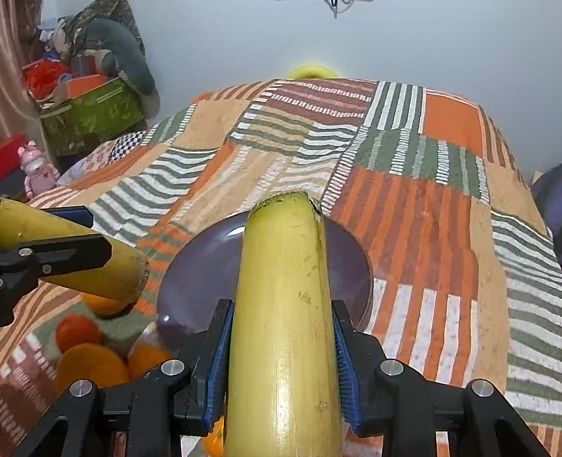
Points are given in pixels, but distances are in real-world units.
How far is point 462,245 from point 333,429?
0.293 meters

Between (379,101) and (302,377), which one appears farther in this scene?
(379,101)

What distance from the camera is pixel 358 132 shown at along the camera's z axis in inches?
18.51

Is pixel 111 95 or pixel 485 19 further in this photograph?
pixel 111 95

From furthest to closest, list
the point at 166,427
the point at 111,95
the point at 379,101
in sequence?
the point at 111,95, the point at 379,101, the point at 166,427

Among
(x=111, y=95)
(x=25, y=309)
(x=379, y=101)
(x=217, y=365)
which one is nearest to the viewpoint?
(x=217, y=365)

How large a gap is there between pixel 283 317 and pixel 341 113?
0.498 metres

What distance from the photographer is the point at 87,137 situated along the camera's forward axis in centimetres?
102.3

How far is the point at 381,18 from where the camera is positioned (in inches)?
37.43

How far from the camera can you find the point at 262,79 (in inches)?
50.89

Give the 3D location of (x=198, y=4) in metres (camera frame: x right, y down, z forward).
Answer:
(-0.376, -1.039, 1.115)

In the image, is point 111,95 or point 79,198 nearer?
point 79,198

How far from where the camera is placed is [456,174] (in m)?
0.373

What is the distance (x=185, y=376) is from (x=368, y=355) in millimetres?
53

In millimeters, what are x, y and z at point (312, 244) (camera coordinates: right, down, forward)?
(11, 6, 112)

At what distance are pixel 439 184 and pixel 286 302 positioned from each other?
34.9cm

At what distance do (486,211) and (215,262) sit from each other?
0.342 meters

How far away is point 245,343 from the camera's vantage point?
0.087 meters

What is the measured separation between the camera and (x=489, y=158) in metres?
0.421

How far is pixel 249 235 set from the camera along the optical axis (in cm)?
12.2

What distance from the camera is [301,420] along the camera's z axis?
0.067 meters

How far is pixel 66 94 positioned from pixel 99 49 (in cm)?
30.9

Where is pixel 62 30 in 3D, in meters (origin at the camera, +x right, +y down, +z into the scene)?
(-1.205, -1.107, 1.118)
